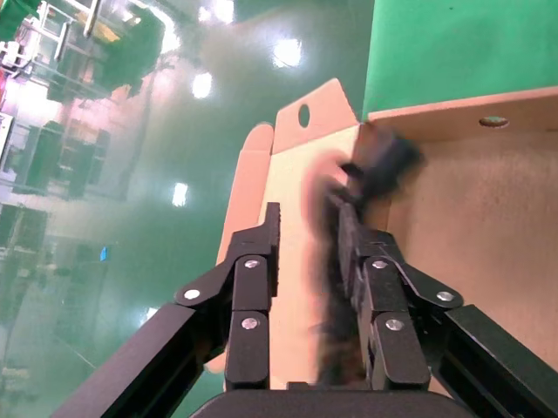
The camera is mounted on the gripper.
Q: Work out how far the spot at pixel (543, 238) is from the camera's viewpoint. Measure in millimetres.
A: 245 mm.
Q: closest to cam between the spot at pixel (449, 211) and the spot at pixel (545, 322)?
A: The spot at pixel (545, 322).
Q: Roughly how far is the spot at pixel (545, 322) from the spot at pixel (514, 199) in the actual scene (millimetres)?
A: 84 mm.
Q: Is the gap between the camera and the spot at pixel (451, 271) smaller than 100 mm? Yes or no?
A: No.
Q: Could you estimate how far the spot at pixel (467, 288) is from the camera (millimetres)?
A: 269 mm.
